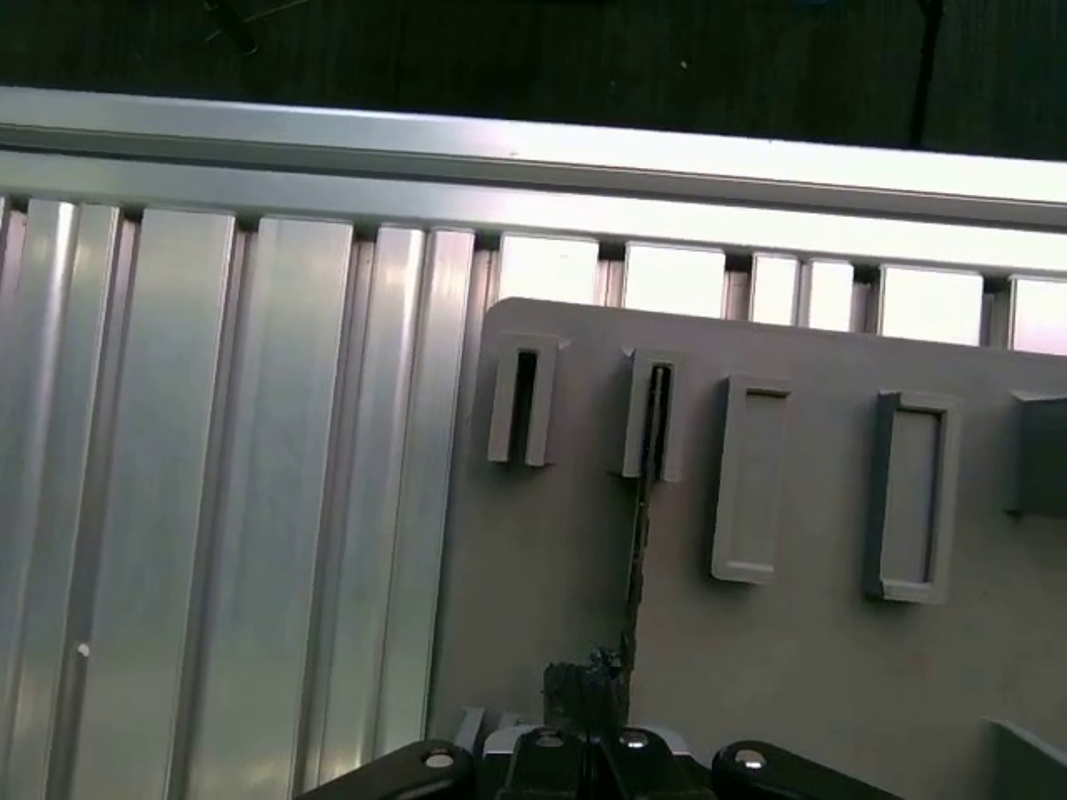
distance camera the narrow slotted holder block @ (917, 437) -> 184 millimetres
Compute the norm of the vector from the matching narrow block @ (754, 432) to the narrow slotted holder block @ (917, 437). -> 45 millimetres
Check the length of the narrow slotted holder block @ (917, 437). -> 57 millimetres
